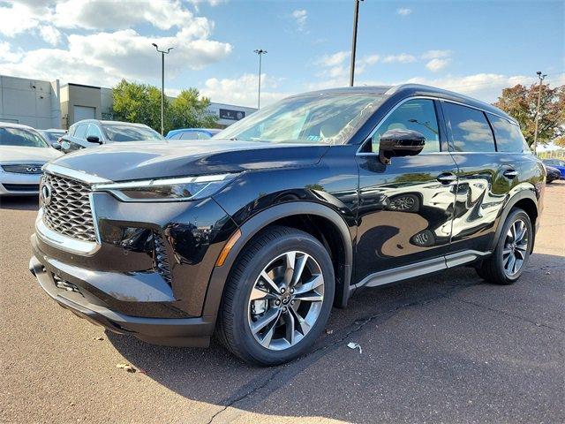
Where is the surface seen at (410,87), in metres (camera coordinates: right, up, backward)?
(1.04, 1.01, -3.41)

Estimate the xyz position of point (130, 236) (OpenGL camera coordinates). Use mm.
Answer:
(-784, -125, -2166)

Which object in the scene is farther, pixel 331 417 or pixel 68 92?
pixel 68 92

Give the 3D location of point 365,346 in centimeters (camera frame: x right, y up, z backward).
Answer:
(58, -93, -292)

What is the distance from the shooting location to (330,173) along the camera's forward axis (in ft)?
8.85

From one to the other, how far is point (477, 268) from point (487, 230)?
2.02 feet

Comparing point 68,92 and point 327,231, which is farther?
point 68,92

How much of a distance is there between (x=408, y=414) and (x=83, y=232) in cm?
200

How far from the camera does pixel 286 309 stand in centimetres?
262

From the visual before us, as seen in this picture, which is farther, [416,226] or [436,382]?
[416,226]

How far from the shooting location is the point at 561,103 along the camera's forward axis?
43219mm

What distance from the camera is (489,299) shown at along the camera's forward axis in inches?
159

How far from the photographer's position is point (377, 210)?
2.91m

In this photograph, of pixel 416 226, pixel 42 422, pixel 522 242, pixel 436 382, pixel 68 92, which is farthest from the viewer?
pixel 68 92

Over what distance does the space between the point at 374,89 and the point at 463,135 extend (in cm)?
101

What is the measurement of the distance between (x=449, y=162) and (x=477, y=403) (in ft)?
6.23

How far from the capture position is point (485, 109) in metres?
4.29

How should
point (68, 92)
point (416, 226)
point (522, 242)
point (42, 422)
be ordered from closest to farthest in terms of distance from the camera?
point (42, 422), point (416, 226), point (522, 242), point (68, 92)

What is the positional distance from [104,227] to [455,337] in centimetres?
256

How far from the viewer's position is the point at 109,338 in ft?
9.36

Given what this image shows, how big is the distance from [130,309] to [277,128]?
1.94 metres

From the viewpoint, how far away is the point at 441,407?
7.48 feet

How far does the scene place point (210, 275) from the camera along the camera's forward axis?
223cm
